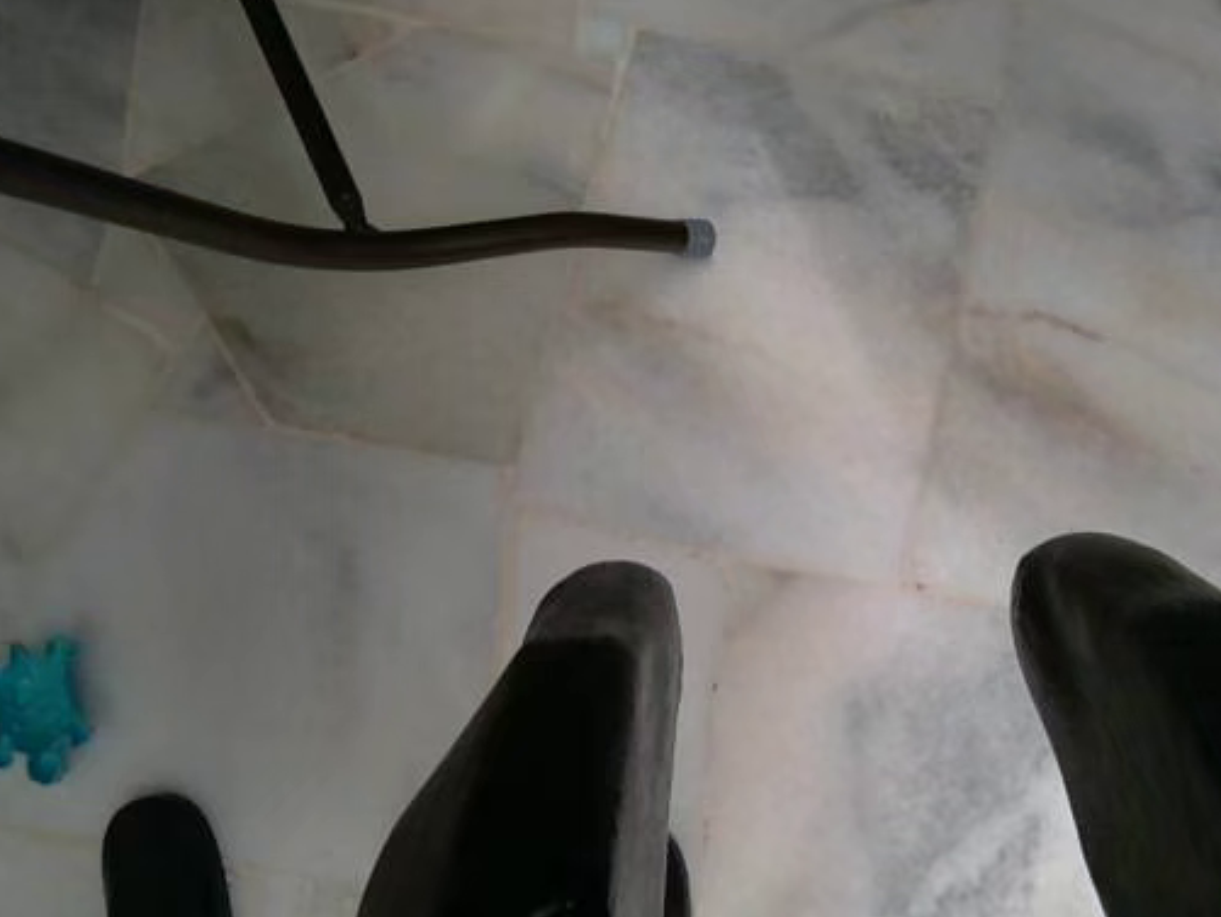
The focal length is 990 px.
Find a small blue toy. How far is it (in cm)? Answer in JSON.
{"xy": [32, 694], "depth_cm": 62.1}
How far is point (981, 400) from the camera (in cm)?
68.9
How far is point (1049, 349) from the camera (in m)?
0.696
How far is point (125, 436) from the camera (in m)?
0.660
